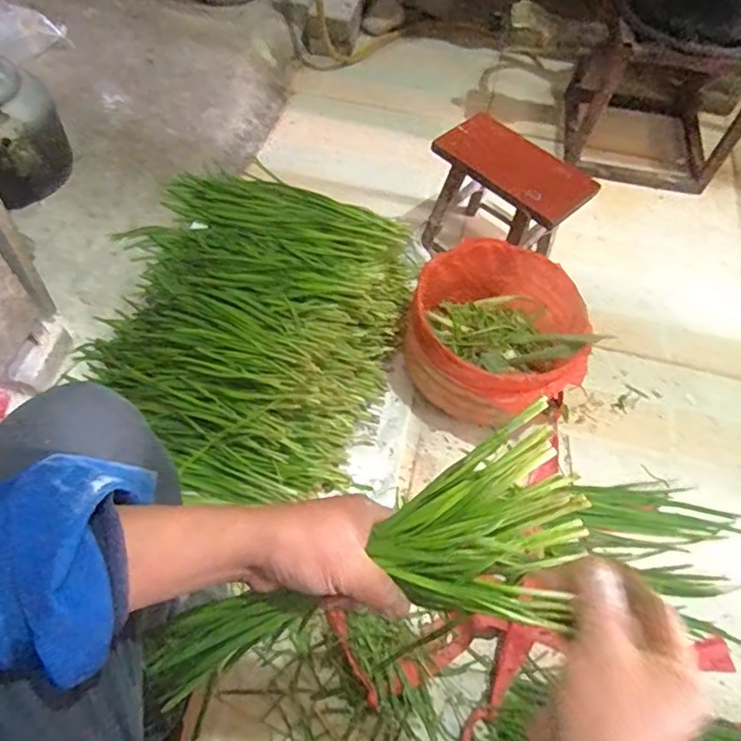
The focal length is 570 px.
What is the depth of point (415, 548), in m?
0.398
